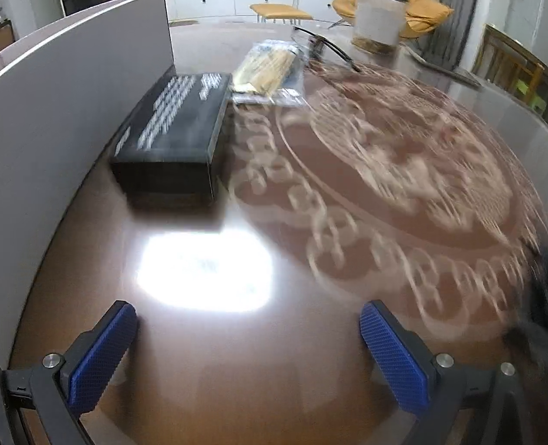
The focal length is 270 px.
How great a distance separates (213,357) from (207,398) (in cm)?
1.9

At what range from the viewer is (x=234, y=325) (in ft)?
0.364

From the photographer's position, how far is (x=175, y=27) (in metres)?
0.389

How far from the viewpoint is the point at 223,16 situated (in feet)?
6.604

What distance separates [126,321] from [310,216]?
0.353 feet

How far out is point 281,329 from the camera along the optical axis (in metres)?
0.112

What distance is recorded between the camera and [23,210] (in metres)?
0.093

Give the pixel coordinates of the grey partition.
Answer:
(15, 143)

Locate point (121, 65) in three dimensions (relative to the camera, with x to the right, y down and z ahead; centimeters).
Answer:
(-11.9, -12.8, 16.1)

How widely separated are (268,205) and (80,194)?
0.127 meters

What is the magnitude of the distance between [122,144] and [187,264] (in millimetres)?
74

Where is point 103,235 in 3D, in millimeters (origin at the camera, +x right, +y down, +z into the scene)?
(-97, 8, 130)

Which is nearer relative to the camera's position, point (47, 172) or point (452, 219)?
point (47, 172)

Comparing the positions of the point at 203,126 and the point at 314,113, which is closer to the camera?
the point at 203,126

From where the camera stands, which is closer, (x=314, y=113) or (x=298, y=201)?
(x=298, y=201)

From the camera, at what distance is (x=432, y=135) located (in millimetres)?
216

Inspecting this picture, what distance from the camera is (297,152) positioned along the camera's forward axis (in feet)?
0.583

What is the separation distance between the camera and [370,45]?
1.126 ft
